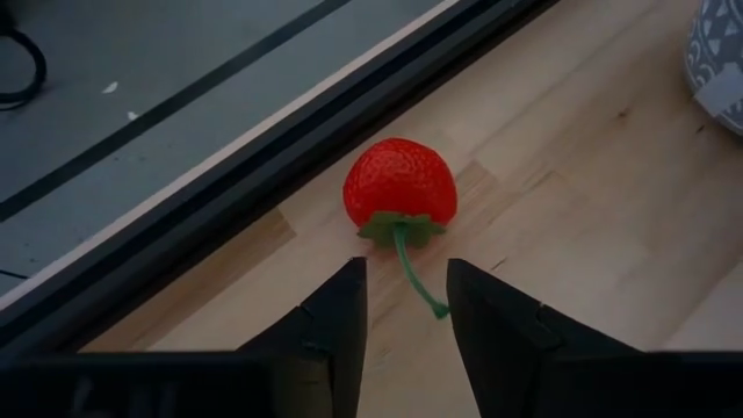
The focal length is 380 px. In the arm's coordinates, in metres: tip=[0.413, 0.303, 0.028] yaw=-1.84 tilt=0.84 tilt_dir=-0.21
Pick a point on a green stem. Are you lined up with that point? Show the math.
Green stem: pixel (439, 309)
Spot straight below the gripper: (408, 305)
Error right in the image ≈ 0.011 m
Error up in the image ≈ -0.002 m
Image right, in the arm's axes = (cos(yaw), sin(yaw)) = (cos(-1.84), sin(-1.84)) = (-0.266, -0.964)
Image up, in the arm's axes = (-sin(yaw), cos(yaw)) = (0.964, -0.266)
Move = error right × image right + error up × image up = 0.011 × (-0.266, -0.964) + (-0.002) × (0.964, -0.266) = (-0.005, -0.010) m
Target = tip + move = (0.413, 0.303) + (-0.005, -0.010) = (0.408, 0.293) m
Length of the move = √((-0.005)² + (-0.010)²) = 0.011 m
Lined up (within 0.02 m)? 0.011 < 0.02, so yes
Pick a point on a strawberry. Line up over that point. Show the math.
Strawberry: pixel (398, 186)
Spot straight below the gripper: (408, 305)
Error right in the image ≈ -0.002 m
Error up in the image ≈ 0.031 m
Image right, in the arm's axes = (cos(yaw), sin(yaw)) = (cos(-1.84), sin(-1.84)) = (-0.266, -0.964)
Image up, in the arm's axes = (-sin(yaw), cos(yaw)) = (0.964, -0.266)
Move = error right × image right + error up × image up = -0.002 × (-0.266, -0.964) + 0.031 × (0.964, -0.266) = (0.030, -0.006) m
Target = tip + move = (0.413, 0.303) + (0.030, -0.006) = (0.443, 0.297) m
Length of the move = √(0.030² + (-0.006)²) = 0.031 m
Lined up before moving (within 0.02 m)? 0.031 ≥ 0.02, so no
